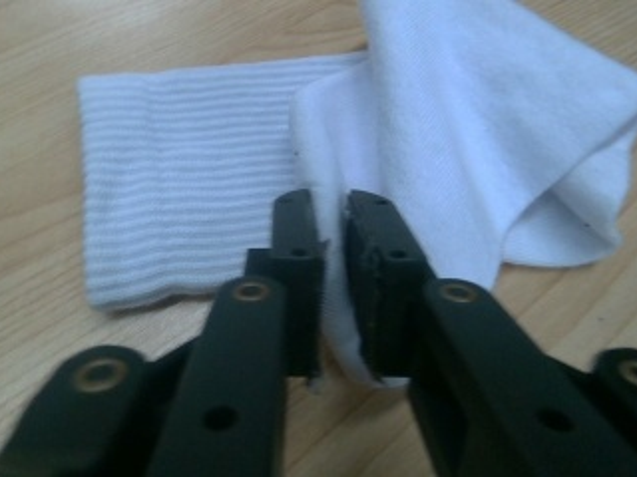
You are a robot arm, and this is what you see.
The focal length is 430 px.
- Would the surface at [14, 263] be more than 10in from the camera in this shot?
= no
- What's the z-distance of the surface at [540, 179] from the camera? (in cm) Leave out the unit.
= 12
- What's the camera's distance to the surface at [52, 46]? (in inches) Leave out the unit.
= 5
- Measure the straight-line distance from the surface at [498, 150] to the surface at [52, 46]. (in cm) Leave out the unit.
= 14
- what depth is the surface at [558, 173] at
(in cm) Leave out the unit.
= 12
